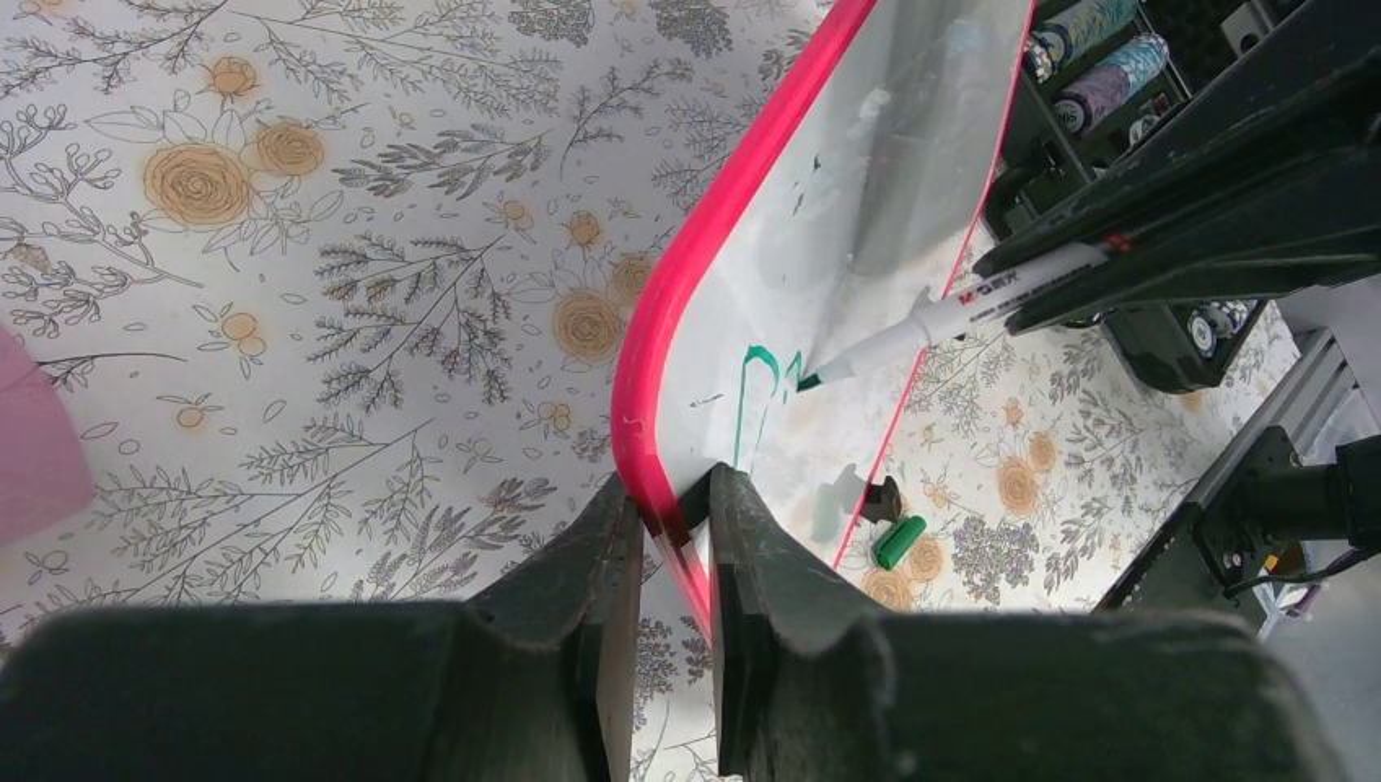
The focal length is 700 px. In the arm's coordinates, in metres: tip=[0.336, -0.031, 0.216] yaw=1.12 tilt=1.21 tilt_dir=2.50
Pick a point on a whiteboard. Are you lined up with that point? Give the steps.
Whiteboard: at (826, 228)
Where the gripper would land if lowered straight down: (498, 551)
Gap right in the picture ≈ 0.030 m
Gap up in the picture ≈ 0.060 m
Picture right, in the arm's axes = (cos(yaw), sin(yaw)) = (cos(1.12), sin(1.12)) = (0.436, 0.900)
Picture up, in the arm's axes = (-sin(yaw), cos(yaw)) = (-0.900, 0.436)
Move = gap right × picture right + gap up × picture up = 0.030 × (0.436, 0.900) + 0.060 × (-0.900, 0.436) = (-0.041, 0.053) m
Goal = tip + move = (0.336, -0.031) + (-0.041, 0.053) = (0.295, 0.022) m
Distance to move = √((-0.041)² + 0.053²) = 0.067 m
Lined up (within 0.02 m)? 0.067 ≥ 0.02, so no
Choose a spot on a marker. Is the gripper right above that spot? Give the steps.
Marker: at (942, 318)
Where the gripper would land if lowered straight down: (498, 551)
Gap right in the picture ≈ 0.063 m
Gap up in the picture ≈ 0.044 m
Picture right, in the arm's axes = (cos(yaw), sin(yaw)) = (cos(1.12), sin(1.12)) = (0.436, 0.900)
Picture up, in the arm's axes = (-sin(yaw), cos(yaw)) = (-0.900, 0.436)
Move = gap right × picture right + gap up × picture up = 0.063 × (0.436, 0.900) + 0.044 × (-0.900, 0.436) = (-0.012, 0.076) m
Goal = tip + move = (0.336, -0.031) + (-0.012, 0.076) = (0.324, 0.045) m
Distance to move = √((-0.012)² + 0.076²) = 0.077 m
Lined up (within 0.02 m)? 0.077 ≥ 0.02, so no
